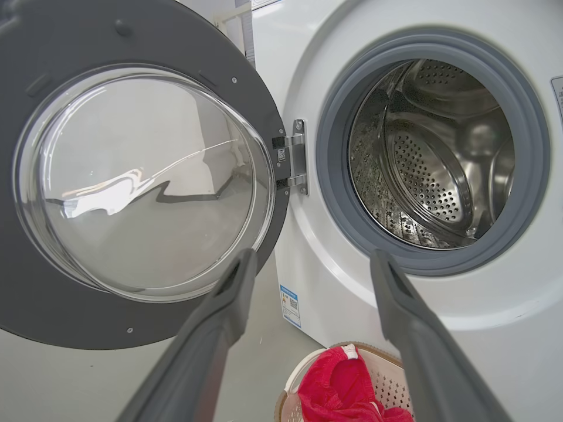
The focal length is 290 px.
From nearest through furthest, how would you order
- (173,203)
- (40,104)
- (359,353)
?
(40,104), (173,203), (359,353)

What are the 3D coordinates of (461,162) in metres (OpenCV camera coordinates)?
(0.438, -0.120, 0.679)

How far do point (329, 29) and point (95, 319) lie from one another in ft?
1.831

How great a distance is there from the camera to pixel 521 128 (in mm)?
292

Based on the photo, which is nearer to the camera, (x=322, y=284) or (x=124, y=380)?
(x=322, y=284)

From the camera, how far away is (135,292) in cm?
45.4

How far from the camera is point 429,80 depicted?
682 millimetres

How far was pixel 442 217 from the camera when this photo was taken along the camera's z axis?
0.756 m

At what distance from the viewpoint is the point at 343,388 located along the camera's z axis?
1.555 feet

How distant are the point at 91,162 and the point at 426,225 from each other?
76.4 centimetres

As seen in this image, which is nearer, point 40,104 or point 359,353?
point 40,104

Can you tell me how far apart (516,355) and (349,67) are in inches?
18.37

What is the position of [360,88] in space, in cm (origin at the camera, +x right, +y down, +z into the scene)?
(12.4, -19.4, 46.3)

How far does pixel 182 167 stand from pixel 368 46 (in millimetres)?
319

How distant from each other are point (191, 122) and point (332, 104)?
22.1 centimetres

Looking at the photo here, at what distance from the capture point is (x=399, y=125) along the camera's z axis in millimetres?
780

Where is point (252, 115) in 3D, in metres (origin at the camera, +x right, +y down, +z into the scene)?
(-0.048, -0.155, 0.491)

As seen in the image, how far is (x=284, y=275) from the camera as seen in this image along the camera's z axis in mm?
708

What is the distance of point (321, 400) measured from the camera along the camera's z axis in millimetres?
450

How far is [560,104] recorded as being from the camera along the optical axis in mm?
266

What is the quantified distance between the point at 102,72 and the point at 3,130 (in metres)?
0.133

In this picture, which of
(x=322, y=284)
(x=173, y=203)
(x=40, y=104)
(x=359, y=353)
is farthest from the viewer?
(x=322, y=284)

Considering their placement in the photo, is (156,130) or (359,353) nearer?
(156,130)
